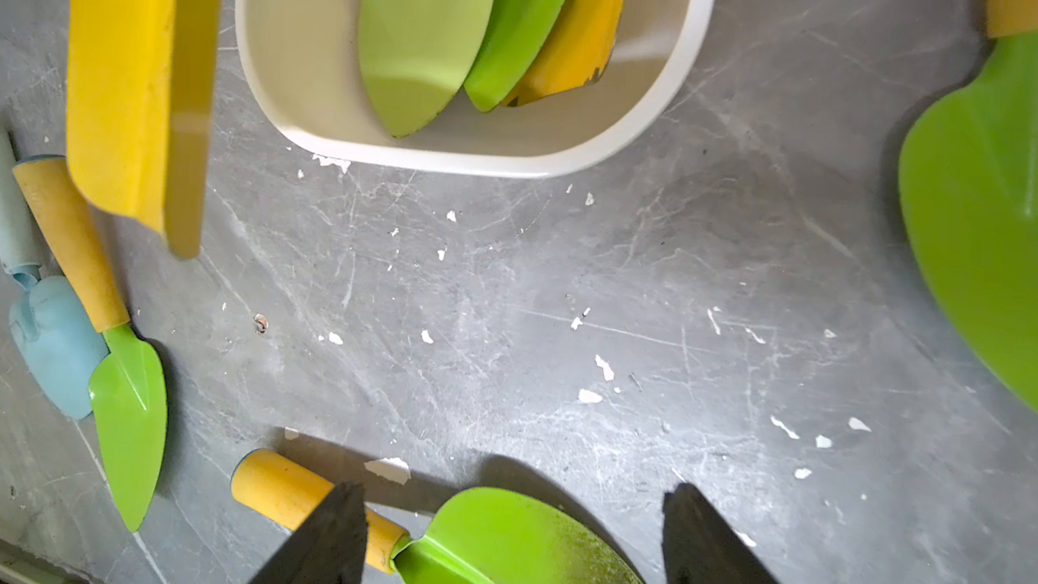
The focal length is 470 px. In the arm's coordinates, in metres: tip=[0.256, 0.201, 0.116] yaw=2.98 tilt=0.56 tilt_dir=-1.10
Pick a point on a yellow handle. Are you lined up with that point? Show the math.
Yellow handle: at (57, 204)
Where the gripper would land: (593, 363)
Error right in the picture ≈ -0.307 m
Error up in the picture ≈ 0.066 m
Picture right, in the arm's axes = (cos(yaw), sin(yaw)) = (cos(2.98), sin(2.98)) = (-0.987, 0.161)
Picture up, in the arm's axes = (-sin(yaw), cos(yaw)) = (-0.161, -0.987)
Move = error right * picture right + error up * picture up = -0.307 * (-0.987, 0.161) + 0.066 * (-0.161, -0.987) = (0.292, -0.115) m
Goal = tip + move = (0.256, 0.201) + (0.292, -0.115) = (0.548, 0.086) m
Distance to move = sqrt(0.292^2 + (-0.115)^2) = 0.314 m
Lined up (within 0.02 m)? 0.314 >= 0.02, so no
